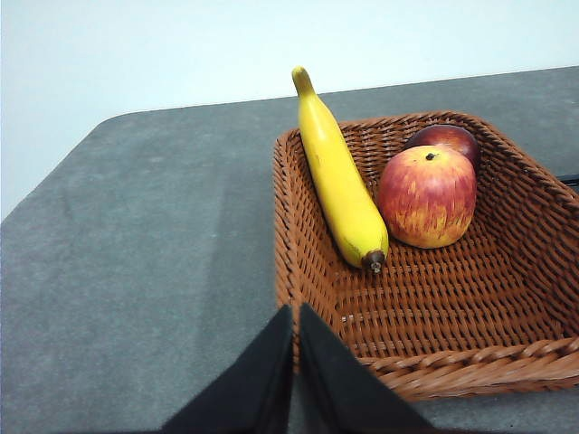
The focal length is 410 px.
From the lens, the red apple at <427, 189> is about 0.280 metres away.
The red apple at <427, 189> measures 0.067 metres across.
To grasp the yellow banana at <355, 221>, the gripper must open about 0.038 metres.
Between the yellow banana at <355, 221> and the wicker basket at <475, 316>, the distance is 0.096 metres.
